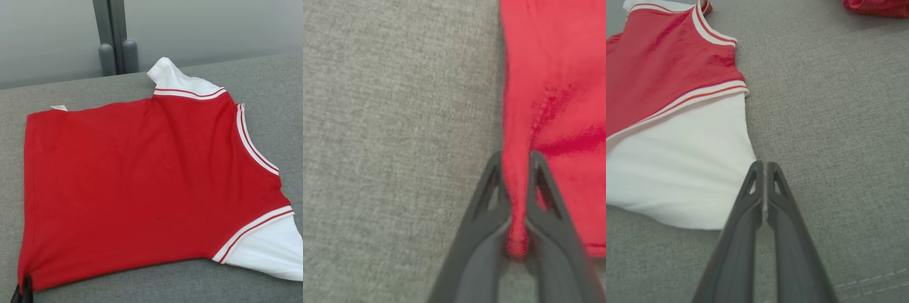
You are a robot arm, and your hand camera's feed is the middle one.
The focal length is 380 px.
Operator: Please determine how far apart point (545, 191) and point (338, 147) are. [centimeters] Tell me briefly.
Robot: From point (545, 191) to point (338, 147) it is 6.7 centimeters.
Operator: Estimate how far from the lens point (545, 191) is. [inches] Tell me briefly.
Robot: The camera is separated from point (545, 191) by 3.5 inches.
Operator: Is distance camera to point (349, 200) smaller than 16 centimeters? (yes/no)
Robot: Yes.
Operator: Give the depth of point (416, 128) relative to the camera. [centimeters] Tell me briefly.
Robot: The distance from the camera to point (416, 128) is 12.8 centimeters.
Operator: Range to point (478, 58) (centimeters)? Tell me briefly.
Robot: The distance from the camera to point (478, 58) is 14.6 centimeters.
